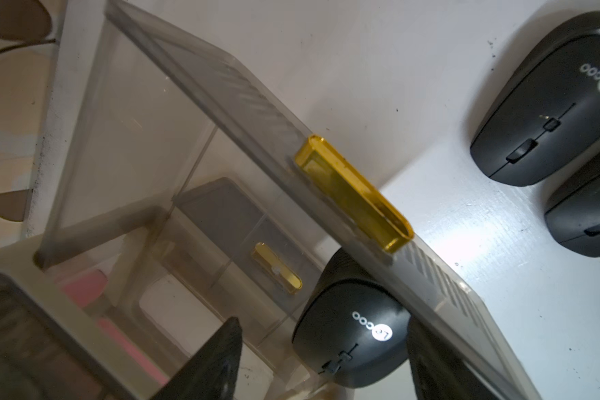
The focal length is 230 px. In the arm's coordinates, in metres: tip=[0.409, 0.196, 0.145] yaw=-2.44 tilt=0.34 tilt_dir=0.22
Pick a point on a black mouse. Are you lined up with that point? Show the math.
Black mouse: at (574, 86)
Going straight down, the gripper lands at: (363, 215)
Error right in the image ≈ 0.115 m
Error up in the image ≈ 0.096 m
Image right, in the arm's axes = (cos(yaw), sin(yaw)) = (cos(-2.44), sin(-2.44)) = (-0.764, -0.645)
Image up, in the arm's axes = (-sin(yaw), cos(yaw)) = (0.645, -0.764)
Move = error right * image right + error up * image up = 0.115 * (-0.764, -0.645) + 0.096 * (0.645, -0.764) = (-0.026, -0.148) m
New position = tip + move = (0.409, 0.196) + (-0.026, -0.148) = (0.383, 0.048) m
Distance to move = sqrt((-0.026)^2 + (-0.148)^2) = 0.150 m
Lined up (within 0.02 m)? 0.150 >= 0.02, so no
